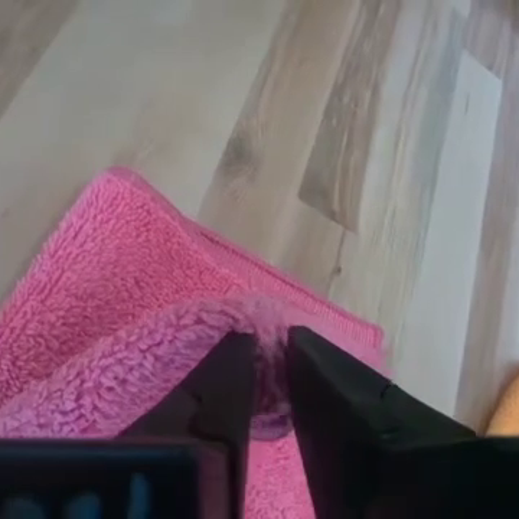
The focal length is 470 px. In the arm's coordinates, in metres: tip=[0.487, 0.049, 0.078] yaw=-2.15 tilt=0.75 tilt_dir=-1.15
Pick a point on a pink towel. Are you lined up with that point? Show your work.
Pink towel: pixel (137, 289)
Where the gripper would land if it went straight down: (150, 358)
Gap right in the picture ≈ -0.011 m
Gap up in the picture ≈ 0.025 m
Picture right, in the arm's axes = (cos(yaw), sin(yaw)) = (cos(-2.15), sin(-2.15)) = (-0.547, -0.837)
Picture up, in the arm's axes = (-sin(yaw), cos(yaw)) = (0.837, -0.547)
Move = gap right * picture right + gap up * picture up = -0.011 * (-0.547, -0.837) + 0.025 * (0.837, -0.547) = (0.027, -0.004) m
Target = tip + move = (0.487, 0.049) + (0.027, -0.004) = (0.514, 0.045) m
Distance to move = sqrt(0.027^2 + (-0.004)^2) = 0.027 m
Lined up (within 0.02 m)? 0.027 >= 0.02, so no
